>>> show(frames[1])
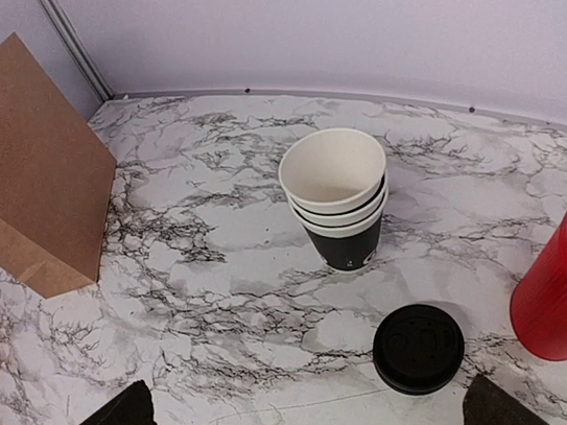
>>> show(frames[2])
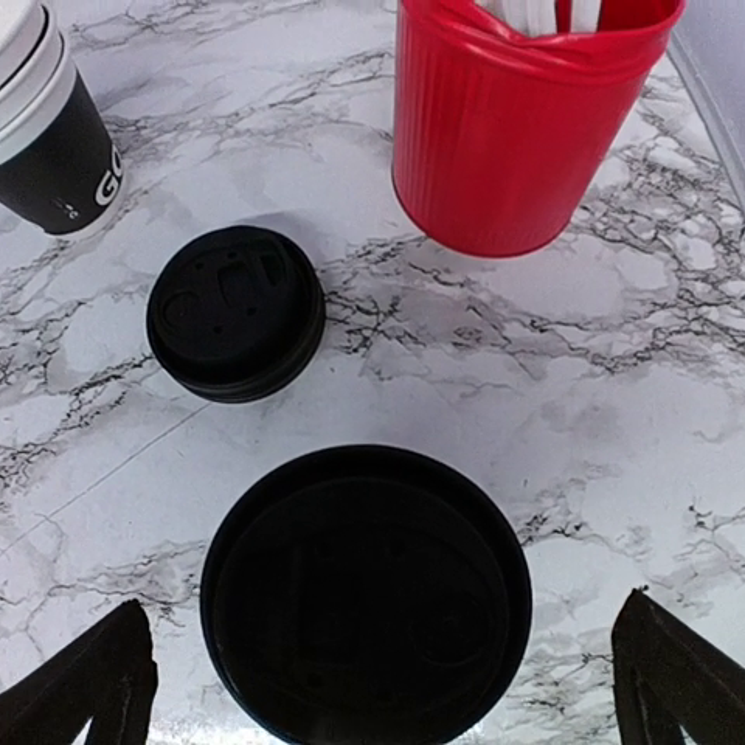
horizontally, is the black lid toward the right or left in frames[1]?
right
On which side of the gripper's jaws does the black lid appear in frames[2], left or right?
left
